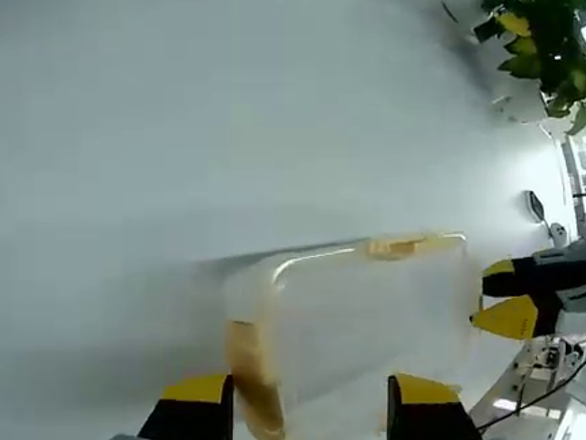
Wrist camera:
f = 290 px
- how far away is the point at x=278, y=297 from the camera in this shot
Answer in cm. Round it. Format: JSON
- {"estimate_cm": 19}
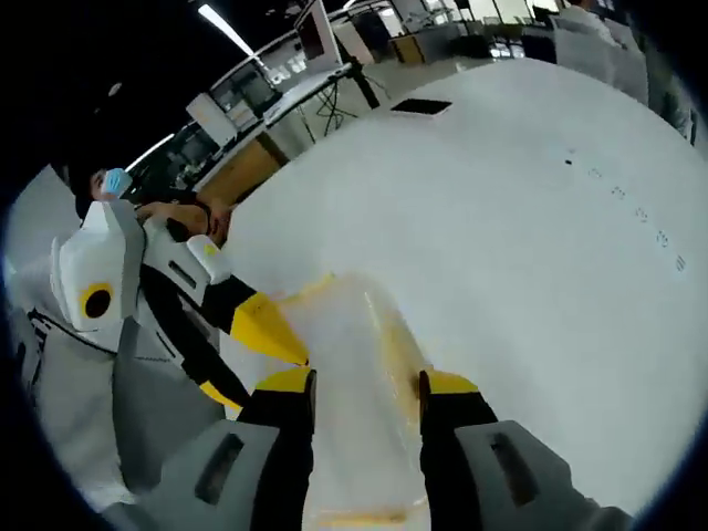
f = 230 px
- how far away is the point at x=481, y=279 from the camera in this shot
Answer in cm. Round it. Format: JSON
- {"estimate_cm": 20}
